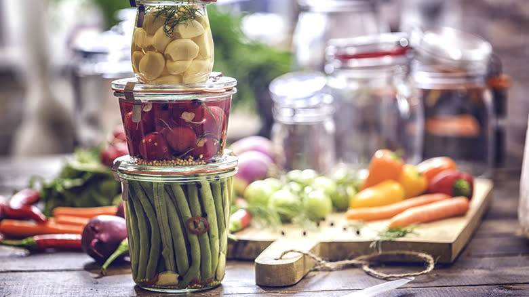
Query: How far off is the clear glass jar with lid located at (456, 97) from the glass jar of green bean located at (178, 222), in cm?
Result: 55.0
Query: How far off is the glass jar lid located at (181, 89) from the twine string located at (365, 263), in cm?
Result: 25.8
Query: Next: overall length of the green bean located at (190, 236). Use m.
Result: 0.085
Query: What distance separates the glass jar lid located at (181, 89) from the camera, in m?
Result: 0.816
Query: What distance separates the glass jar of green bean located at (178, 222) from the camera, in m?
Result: 0.826
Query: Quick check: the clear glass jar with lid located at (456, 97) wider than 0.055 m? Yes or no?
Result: Yes.
